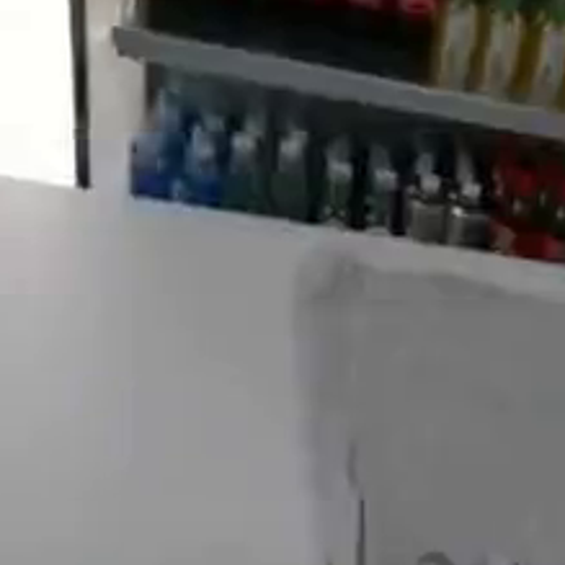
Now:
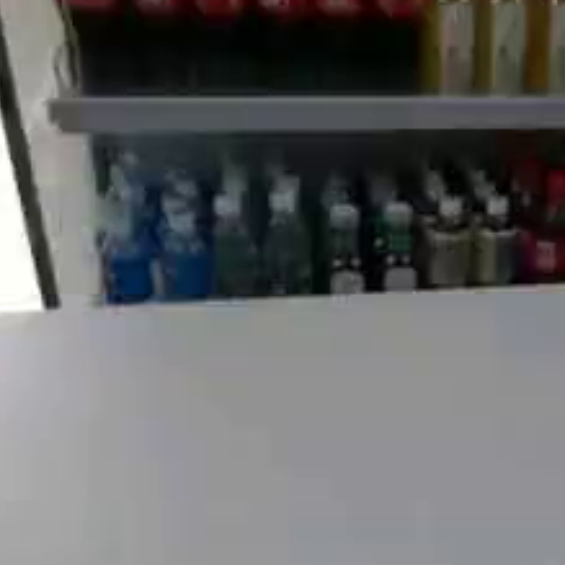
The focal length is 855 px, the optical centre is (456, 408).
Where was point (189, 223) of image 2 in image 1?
[210, 150]
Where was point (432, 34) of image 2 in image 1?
[439, 37]
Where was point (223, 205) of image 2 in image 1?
[241, 142]
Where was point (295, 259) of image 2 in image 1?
[293, 199]
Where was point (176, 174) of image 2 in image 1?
[209, 109]
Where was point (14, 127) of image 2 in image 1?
[79, 34]
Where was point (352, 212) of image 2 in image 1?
[347, 170]
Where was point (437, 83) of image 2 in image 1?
[436, 79]
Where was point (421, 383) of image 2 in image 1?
[271, 273]
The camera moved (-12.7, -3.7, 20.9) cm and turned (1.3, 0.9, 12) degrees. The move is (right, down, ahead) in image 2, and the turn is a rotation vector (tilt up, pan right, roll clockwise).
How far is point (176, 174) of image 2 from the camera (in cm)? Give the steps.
Same point in image 1: (209, 109)
Lens distortion: small
Without the rotation = (209, 109) rotated by (-1.3, -0.9, -12) degrees = (141, 188)
Disparity in x = 141 - 176 = -35 px
Pixels from centre = 141 - 456 = -315 px
Depth = (focal length × move right - pixels from centre × move ahead) / disparity = (855 × (-12.7) - (-315) × 20.9) / (-35) = (-10858.5 - (-6583.5)) / (-35) = -4275 / (-35) = 122.1 cm
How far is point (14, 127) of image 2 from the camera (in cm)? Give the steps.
Same point in image 1: (79, 34)
Lens distortion: small
Without the rotation = (79, 34) rotated by (-1.3, -0.9, -12) degrees = (-1, 141)
Disparity in x = -1 - 14 = -15 px
Pixels from centre = -1 - 456 = -457 px
Depth = (focal length × move right - pixels from centre × move ahead) / disparity = (855 × (-12.7) - (-457) × 20.9) / (-15) = (-10858.5 - (-9551.3)) / (-15) = -1307.2 / (-15) = 87.1 cm
